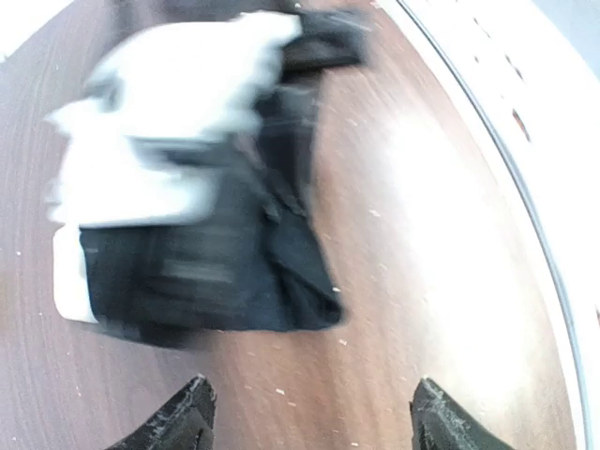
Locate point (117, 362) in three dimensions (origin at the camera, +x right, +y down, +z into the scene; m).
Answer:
(-0.137, 0.092, 0.186)

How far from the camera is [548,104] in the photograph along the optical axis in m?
0.178

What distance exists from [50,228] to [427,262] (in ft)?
1.042

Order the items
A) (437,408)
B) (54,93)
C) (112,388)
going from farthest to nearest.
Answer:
(54,93)
(112,388)
(437,408)

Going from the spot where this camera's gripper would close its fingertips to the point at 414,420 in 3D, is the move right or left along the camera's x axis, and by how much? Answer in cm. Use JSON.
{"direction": "right", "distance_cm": 3.3}

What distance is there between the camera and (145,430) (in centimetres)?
5.9

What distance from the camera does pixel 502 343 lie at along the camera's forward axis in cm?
14.9

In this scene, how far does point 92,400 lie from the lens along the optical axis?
0.596 ft

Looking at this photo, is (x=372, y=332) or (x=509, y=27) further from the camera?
(x=509, y=27)

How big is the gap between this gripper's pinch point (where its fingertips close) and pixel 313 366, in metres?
0.075

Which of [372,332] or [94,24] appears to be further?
[94,24]

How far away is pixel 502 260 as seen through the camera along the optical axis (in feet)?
0.528

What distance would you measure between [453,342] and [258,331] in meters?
0.111

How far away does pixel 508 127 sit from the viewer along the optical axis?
0.590 ft

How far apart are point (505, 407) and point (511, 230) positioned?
106 millimetres

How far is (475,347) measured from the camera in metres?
0.152

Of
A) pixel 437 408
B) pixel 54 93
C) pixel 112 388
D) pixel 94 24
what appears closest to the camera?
pixel 437 408

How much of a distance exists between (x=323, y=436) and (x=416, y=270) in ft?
0.356

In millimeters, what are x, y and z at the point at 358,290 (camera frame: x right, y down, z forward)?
(28, 31, 172)

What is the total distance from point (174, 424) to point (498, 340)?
0.543ft

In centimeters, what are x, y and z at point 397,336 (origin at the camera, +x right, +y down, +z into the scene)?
(4.9, 5.5, 16.2)

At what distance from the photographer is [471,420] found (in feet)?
0.205

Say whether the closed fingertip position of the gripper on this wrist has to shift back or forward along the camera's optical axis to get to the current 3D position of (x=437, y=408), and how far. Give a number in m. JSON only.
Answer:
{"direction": "back", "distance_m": 0.022}

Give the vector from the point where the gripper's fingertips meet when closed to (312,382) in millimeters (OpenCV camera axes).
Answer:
(1, 29, 70)

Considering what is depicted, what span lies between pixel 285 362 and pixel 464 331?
0.102 m

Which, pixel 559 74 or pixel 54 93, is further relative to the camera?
pixel 54 93

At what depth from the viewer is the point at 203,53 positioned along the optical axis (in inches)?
3.69
